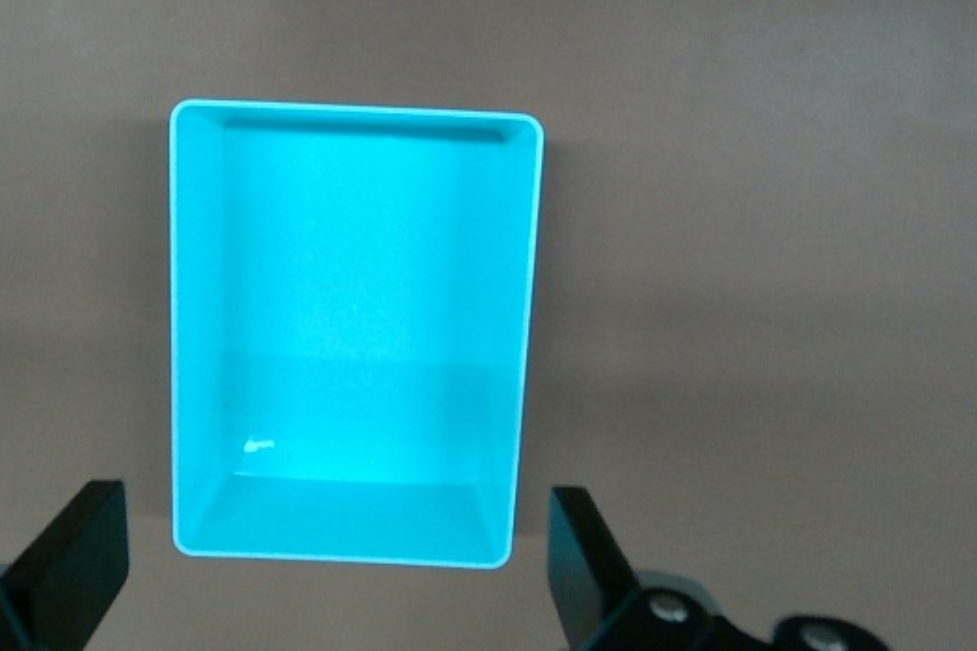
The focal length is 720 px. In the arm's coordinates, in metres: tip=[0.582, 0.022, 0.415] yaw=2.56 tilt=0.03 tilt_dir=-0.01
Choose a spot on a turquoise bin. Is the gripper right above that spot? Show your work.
Turquoise bin: pixel (356, 240)
Where the gripper would land: (384, 246)
Gap right in the picture ~ -0.022 m
Gap up in the picture ~ 0.005 m
Picture right, in the arm's axes = (cos(yaw), sin(yaw)) = (cos(2.56), sin(2.56)) = (-0.836, 0.549)
Picture up, in the arm's axes = (-sin(yaw), cos(yaw)) = (-0.549, -0.836)
Move = gap right * picture right + gap up * picture up = -0.022 * (-0.836, 0.549) + 0.005 * (-0.549, -0.836) = (0.016, -0.016) m
Target = tip + move = (0.582, 0.022) + (0.016, -0.016) = (0.598, 0.006) m
Length of the move = sqrt(0.016**2 + (-0.016)**2) = 0.023 m
Lined up (within 0.02 m)? 0.023 >= 0.02, so no
